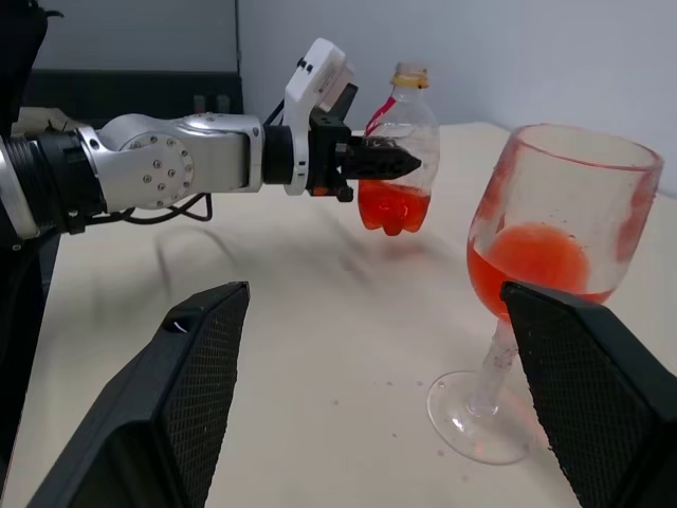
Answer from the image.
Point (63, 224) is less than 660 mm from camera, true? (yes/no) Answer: Yes.
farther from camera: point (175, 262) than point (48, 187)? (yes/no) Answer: Yes.
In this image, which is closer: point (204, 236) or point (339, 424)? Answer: Point (339, 424).
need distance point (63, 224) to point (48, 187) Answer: 28 mm.
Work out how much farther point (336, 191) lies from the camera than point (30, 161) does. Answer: 117 mm.
